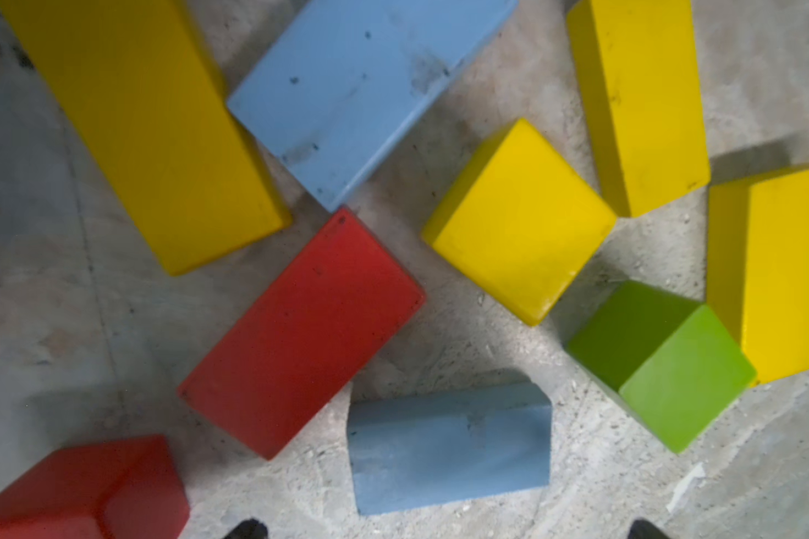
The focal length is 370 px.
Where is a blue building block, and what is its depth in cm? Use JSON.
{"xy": [447, 448], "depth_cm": 11.0}
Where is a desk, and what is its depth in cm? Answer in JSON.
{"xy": [779, 500], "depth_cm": 16.0}
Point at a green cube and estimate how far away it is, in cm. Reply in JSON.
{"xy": [666, 364], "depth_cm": 9.5}
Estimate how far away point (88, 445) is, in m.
0.10
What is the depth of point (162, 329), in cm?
10.2
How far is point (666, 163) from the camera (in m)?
0.10
